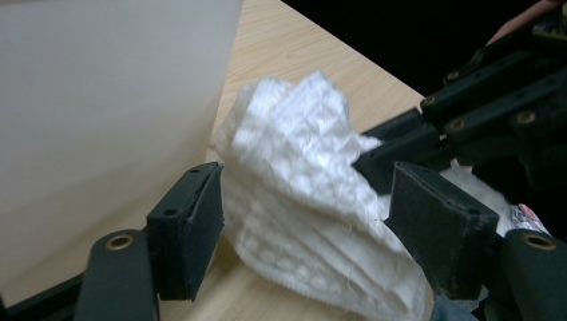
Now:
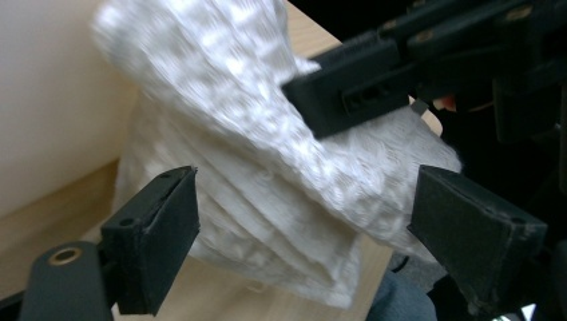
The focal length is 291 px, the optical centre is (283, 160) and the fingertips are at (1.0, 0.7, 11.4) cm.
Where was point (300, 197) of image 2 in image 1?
[372, 244]
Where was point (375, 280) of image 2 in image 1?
[430, 306]
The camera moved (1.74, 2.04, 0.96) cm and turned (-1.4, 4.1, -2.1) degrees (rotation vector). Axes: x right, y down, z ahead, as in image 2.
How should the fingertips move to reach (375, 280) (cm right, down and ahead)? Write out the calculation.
In image 1: (430, 306)
Lens distortion: small, but the point shifts too little to triangulate reliably
Depth ~ 21.1 cm
Right of the camera = (x - centre x) * depth / focal length = (375 - 283) * 21.1 / 291 = 6.7 cm
Down from the camera = (y - centre y) * depth / focal length = (280 - 160) * 21.1 / 291 = 8.7 cm
From the fingertips = (right, down, depth) - fingertips = (6.7, 8.7, 21.1) - (1.0, 0.7, 11.4) = (5.7, 8.0, 9.7) cm
Would closing now pinch that exact spot? no
